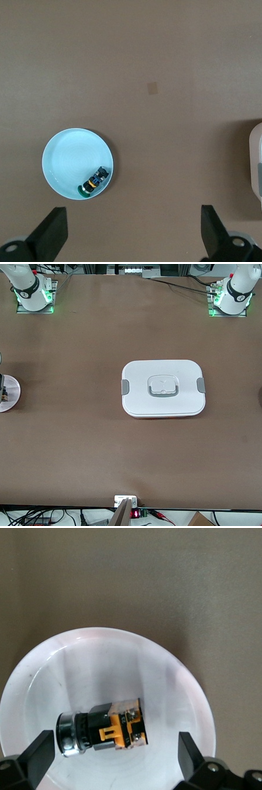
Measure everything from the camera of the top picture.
The gripper's remaining advance to be level with the black switch located at x=94, y=180 is 0.378 meters.
The sideways correction needed to align the end effector with the black switch located at x=94, y=180 is 0.125 meters left.
